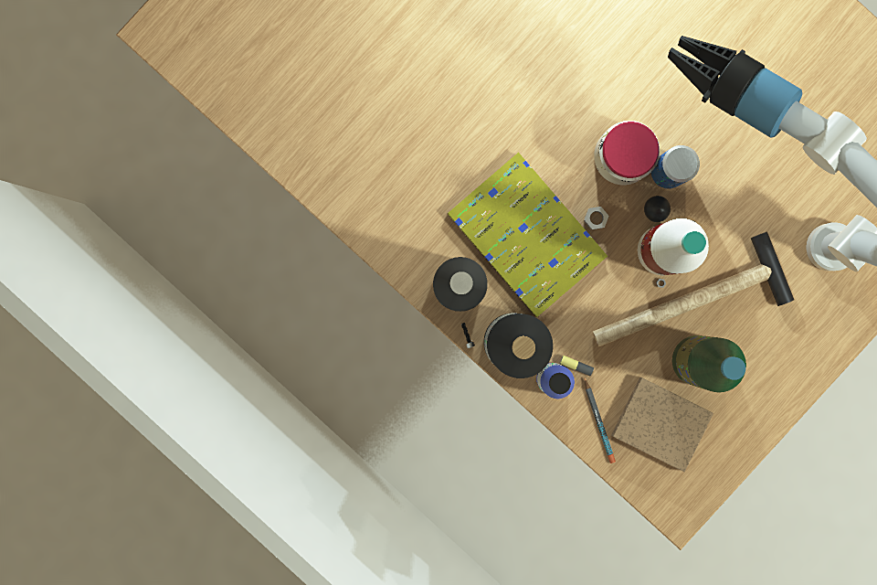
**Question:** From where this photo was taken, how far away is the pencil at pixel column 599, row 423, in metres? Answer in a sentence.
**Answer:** The photo places the pencil at pixel column 599, row 423 at a depth of 2.39 m.

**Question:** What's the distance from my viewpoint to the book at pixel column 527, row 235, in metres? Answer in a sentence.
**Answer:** Seen from the camera, the book at pixel column 527, row 235 lies at a depth of 2.38 m.

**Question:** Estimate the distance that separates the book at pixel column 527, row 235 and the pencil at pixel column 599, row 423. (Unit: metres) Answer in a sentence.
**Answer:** Between the book at pixel column 527, row 235 and the pencil at pixel column 599, row 423, the distance is 0.30 m.

